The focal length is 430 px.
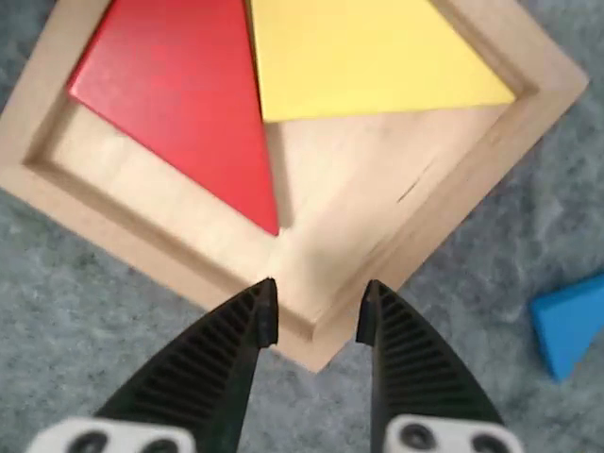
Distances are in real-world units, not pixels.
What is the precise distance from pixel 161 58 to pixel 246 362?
87 millimetres

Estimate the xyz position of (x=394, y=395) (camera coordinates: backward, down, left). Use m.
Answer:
(-0.084, 0.034, -0.019)

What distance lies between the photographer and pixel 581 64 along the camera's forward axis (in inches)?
5.08

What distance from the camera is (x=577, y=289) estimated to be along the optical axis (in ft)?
0.50

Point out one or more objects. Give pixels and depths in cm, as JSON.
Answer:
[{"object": "red triangle", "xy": [180, 94], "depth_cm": 12.6}, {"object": "yellow triangle", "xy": [368, 52], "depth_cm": 12.4}, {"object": "square wooden tray", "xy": [528, 105], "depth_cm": 13.1}]

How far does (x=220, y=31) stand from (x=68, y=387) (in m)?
0.14

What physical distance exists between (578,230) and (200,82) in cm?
13.6

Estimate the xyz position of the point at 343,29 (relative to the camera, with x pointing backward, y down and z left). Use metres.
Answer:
(-0.122, -0.054, -0.013)

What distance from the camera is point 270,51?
0.12m

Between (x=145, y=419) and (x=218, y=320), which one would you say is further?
(x=218, y=320)

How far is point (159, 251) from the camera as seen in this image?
0.14 meters

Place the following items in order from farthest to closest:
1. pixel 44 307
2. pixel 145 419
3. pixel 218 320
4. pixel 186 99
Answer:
pixel 44 307 > pixel 186 99 > pixel 218 320 > pixel 145 419

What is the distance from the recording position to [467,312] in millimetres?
161

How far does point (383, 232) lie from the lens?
14.6 cm

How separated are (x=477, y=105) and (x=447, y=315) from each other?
76 mm

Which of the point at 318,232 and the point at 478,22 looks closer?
the point at 478,22

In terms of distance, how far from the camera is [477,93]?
0.13 metres

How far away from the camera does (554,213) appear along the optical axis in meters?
0.15
